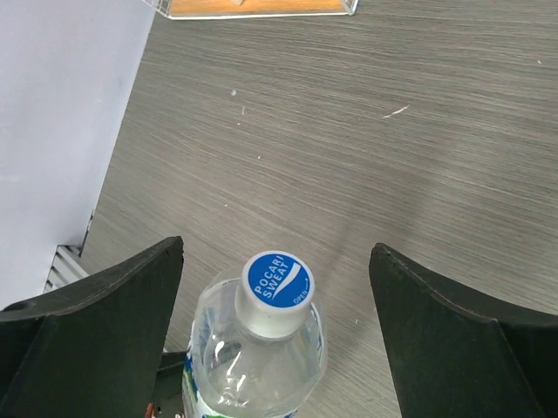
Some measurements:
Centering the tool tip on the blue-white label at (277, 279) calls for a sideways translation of 2 millimeters right.
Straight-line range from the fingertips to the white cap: 24 millimeters.
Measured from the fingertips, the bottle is 46 millimeters away.
